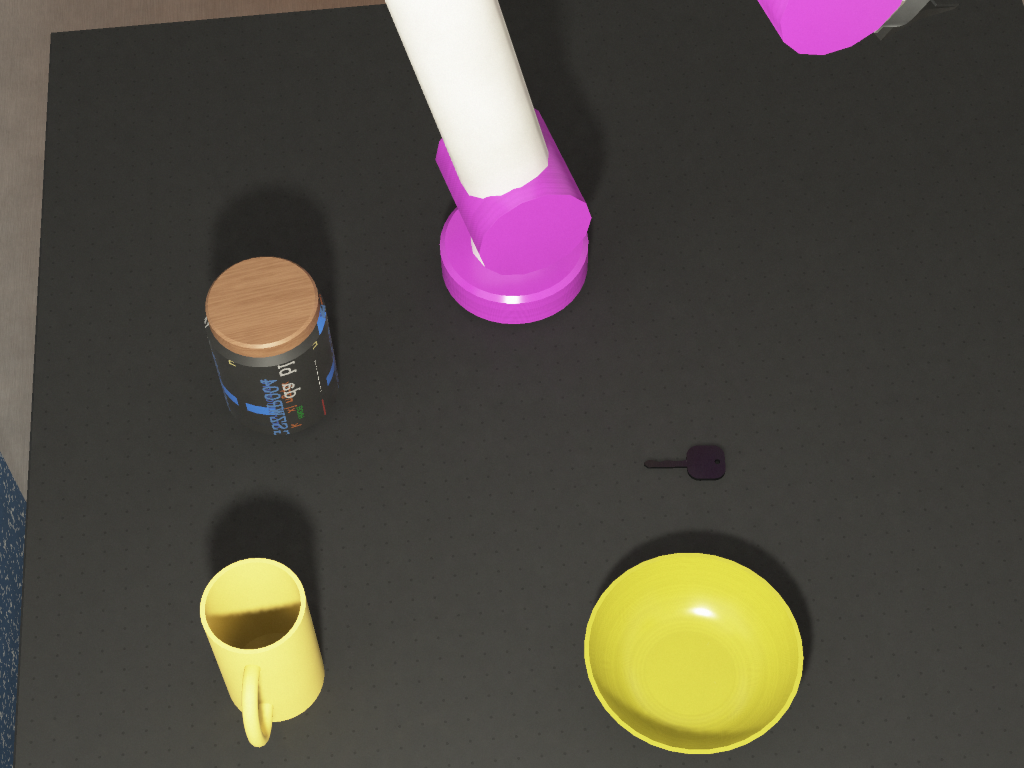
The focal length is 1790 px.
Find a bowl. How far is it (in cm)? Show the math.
Pixel: (693, 653)
Edges: (585, 653), (802, 653)
Apparent span = 802 − 585 = 217 px
Real span ≈ 14.2 cm
Distance from the camera = focal length × real span ÷ apparent span = 1790 × 14.2 ÷ 217 = 117.1 cm
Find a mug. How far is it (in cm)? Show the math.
Pixel: (256, 621)
Edges: (218, 665), (313, 629)
Apparent span = √((313 − 218)² + (665 − 629)²) = 102 px
Real span ≈ 6.4 cm
Distance from the camera = focal length × real span ÷ apparent span = 1790 × 6.4 ÷ 102 = 112.3 cm
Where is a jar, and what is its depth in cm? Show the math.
Pixel: (271, 345)
Edges: (248, 259), (297, 431)
Apparent span = √((297 − 248)² + (431 − 259)²) = 179 px
Real span ≈ 13.3 cm
Distance from the camera = focal length × real span ÷ apparent span = 1790 × 13.3 ÷ 179 = 133.0 cm
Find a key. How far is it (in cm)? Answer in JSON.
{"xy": [697, 463], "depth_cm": 129.6}
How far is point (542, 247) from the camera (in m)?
1.31
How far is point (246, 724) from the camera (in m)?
1.11
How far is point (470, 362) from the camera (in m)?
1.35
